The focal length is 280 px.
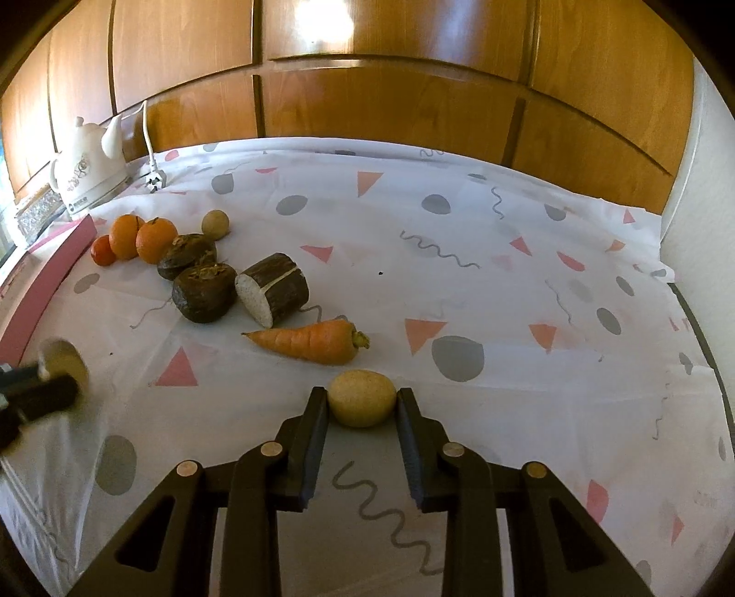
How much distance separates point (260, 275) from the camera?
13.4 cm

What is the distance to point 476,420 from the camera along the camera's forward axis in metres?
0.117

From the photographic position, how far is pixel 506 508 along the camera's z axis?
2.46 inches

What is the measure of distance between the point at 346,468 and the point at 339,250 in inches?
5.80

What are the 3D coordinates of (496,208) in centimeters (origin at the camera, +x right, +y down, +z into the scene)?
(13.4, -11.1, 24.3)

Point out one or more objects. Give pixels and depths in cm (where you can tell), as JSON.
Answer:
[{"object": "orange carrot", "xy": [313, 340], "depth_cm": 12.8}, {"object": "kettle", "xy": [90, 172]}, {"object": "white cloth", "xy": [506, 294], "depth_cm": 17.9}, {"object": "potato", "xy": [362, 397], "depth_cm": 10.7}, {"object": "small round fruit", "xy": [215, 224], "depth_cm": 19.8}, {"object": "tablecloth", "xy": [460, 239], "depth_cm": 22.0}]

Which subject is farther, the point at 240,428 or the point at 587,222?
the point at 587,222

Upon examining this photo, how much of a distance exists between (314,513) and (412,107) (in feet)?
1.430

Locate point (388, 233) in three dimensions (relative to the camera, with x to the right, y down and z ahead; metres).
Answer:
(0.022, -0.069, 0.219)

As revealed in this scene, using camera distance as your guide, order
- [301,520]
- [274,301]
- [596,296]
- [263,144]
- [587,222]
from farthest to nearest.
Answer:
[263,144] > [587,222] > [596,296] > [274,301] > [301,520]

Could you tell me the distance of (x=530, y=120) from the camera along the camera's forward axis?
0.898 feet

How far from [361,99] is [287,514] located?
17.44 inches

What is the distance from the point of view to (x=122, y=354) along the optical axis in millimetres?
125

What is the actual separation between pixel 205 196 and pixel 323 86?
23.3 cm

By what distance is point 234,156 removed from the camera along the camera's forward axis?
1.152 feet

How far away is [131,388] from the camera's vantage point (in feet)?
0.366

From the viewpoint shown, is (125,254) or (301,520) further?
(125,254)

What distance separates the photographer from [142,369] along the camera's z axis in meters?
0.121
